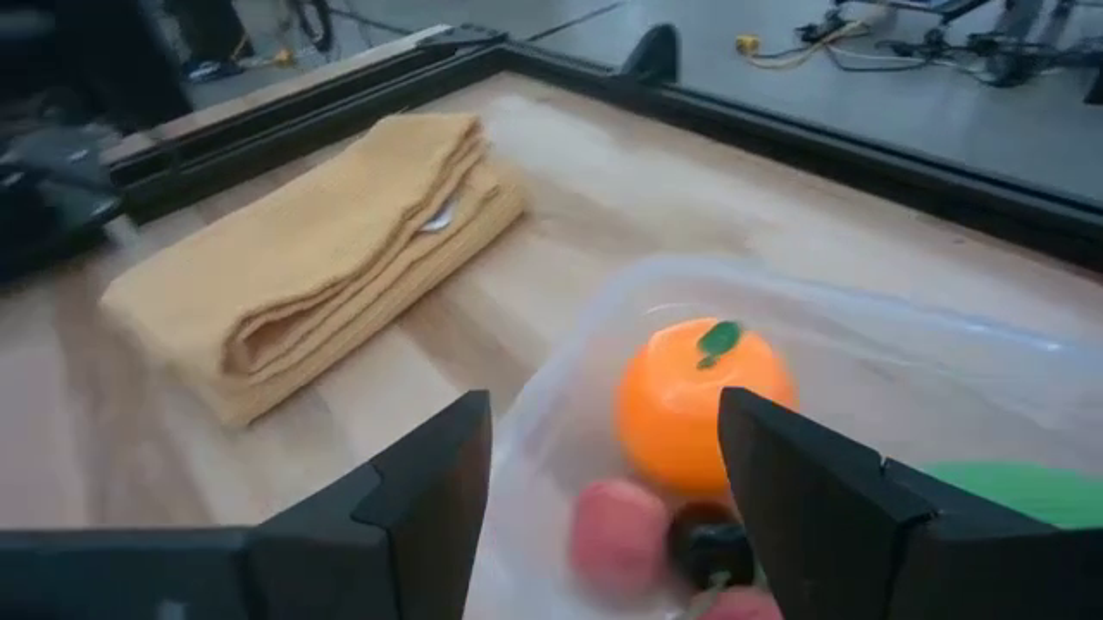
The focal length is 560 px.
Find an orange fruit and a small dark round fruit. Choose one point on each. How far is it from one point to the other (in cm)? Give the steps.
Orange fruit: at (702, 355), depth: about 16.1 cm
Small dark round fruit: at (707, 536), depth: about 14.7 cm
Gap in the image plane: about 4.6 cm
Depth gap = 16.1 - 14.7 = 1.4 cm
Straight-line distance = sqrt(gap in the image plane^2 + depth gap^2) = sqrt(4.6^2 + 1.4^2) = 4.8 cm
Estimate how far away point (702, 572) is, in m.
0.145
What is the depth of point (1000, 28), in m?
2.279
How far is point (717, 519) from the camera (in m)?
0.149
